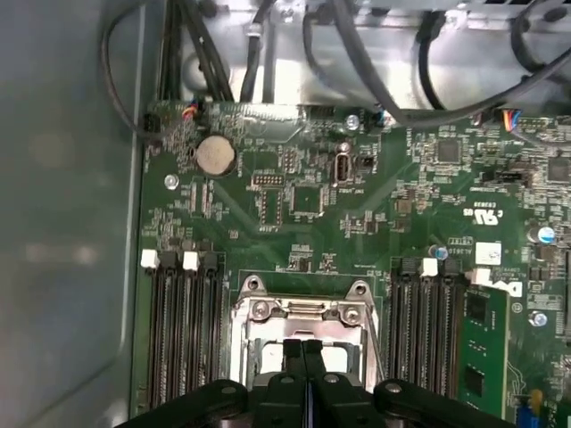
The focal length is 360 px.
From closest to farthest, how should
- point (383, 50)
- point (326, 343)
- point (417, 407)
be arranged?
point (417, 407) → point (326, 343) → point (383, 50)

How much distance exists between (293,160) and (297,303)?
7.4cm

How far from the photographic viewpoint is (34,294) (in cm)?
11.7

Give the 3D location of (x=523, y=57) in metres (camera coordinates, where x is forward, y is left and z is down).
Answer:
(0.175, -0.120, -0.080)

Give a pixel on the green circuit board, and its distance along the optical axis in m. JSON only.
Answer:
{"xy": [268, 227], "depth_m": 0.187}

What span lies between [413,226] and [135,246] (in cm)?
14.7

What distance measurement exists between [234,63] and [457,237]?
0.158 m

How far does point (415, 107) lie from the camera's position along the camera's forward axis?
19.9 centimetres

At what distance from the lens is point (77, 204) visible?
13.8cm

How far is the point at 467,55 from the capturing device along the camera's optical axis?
0.661ft

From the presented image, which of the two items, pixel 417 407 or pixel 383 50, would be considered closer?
pixel 417 407

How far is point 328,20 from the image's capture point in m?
0.203

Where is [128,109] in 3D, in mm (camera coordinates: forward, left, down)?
(176, 78, -54)

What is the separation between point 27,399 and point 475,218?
207 mm

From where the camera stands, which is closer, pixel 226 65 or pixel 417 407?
pixel 417 407

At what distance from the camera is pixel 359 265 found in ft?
0.607

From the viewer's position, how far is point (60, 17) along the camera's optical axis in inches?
4.83

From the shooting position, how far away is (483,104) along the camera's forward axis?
17.6cm
